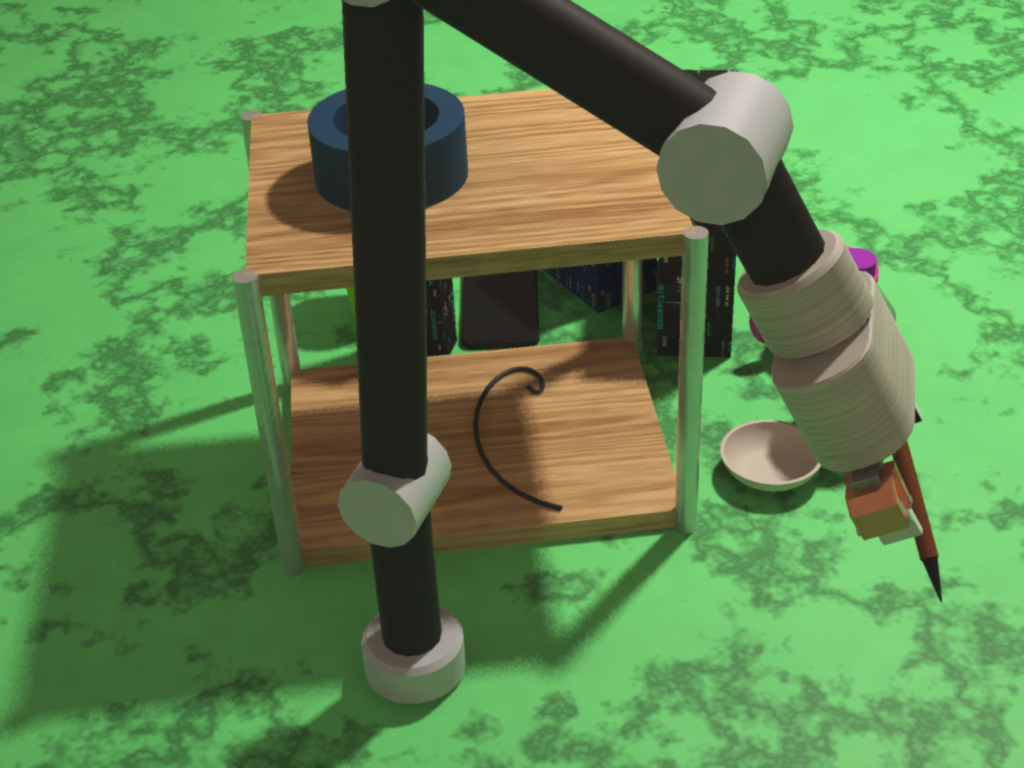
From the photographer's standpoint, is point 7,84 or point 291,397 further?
point 7,84

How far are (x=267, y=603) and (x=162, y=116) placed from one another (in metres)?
0.84

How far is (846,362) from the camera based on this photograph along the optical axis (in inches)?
30.37

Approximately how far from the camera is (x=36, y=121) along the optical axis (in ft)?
5.97

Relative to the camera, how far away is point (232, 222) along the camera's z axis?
1614 millimetres

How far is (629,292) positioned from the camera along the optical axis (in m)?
1.35

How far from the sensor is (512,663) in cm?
110.4

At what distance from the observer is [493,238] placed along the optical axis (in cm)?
105.9

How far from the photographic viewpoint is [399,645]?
1.06 metres

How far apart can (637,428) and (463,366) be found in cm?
17.4

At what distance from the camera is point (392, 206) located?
85.0cm

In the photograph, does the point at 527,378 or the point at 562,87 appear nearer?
the point at 562,87

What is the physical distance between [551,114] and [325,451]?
32.9 centimetres

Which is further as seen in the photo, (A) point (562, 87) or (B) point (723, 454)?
(B) point (723, 454)

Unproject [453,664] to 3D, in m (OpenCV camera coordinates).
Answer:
(-0.040, 0.192, 1.071)

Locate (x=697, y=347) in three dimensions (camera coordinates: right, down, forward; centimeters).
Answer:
(13.1, -2.6, 110.2)

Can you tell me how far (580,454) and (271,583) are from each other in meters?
0.27
